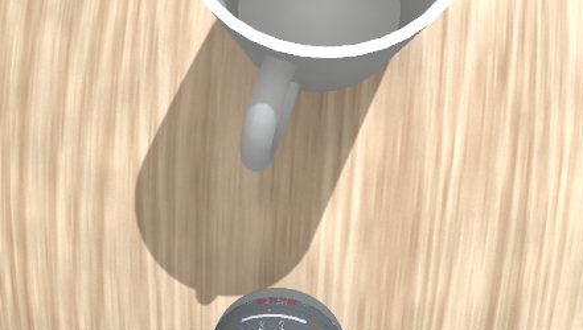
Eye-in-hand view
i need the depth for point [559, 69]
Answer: 9.1 in
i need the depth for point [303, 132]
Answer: 9.4 in
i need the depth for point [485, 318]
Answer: 9.5 in
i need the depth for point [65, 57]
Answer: 9.5 in
